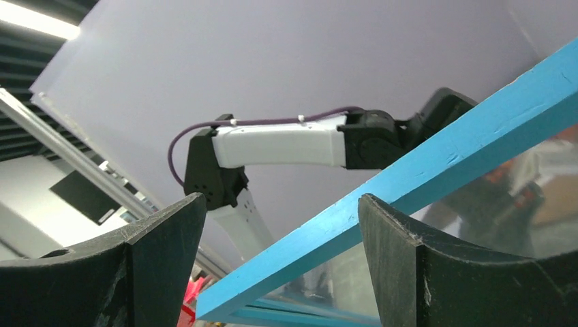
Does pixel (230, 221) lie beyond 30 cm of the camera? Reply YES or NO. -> YES
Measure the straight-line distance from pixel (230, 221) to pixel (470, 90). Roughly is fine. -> 66 cm
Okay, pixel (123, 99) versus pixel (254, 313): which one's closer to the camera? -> Pixel (254, 313)
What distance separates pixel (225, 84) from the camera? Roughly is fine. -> 75 cm
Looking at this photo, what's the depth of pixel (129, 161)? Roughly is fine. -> 84 cm
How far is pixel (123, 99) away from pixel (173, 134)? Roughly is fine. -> 17 cm
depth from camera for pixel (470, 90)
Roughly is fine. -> 73 cm
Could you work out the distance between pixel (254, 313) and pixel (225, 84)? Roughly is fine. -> 61 cm
